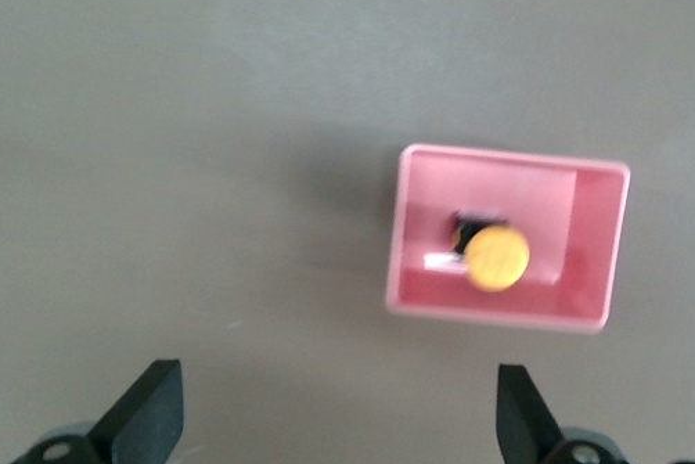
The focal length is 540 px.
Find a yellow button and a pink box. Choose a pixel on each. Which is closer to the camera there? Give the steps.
Yellow button: pixel (497, 250), depth ≈ 33.2 cm
Pink box: pixel (565, 201), depth ≈ 40.6 cm
Comparison: 33.2 < 40.6
Closer: yellow button
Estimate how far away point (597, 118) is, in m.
0.40
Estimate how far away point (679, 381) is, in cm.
42.7
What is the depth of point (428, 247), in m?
0.41
